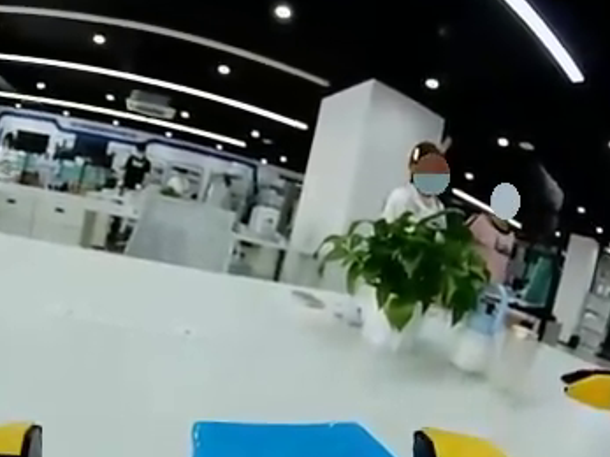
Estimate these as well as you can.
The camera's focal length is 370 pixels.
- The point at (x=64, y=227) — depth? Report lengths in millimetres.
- about 2124 millimetres
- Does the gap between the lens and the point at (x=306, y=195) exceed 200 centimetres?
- yes
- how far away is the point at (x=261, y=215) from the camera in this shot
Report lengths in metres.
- about 3.338 metres
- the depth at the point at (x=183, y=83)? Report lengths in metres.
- about 4.487 metres
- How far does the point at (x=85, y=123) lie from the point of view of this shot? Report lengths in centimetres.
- about 443.9 centimetres
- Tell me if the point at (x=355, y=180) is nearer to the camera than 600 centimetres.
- yes
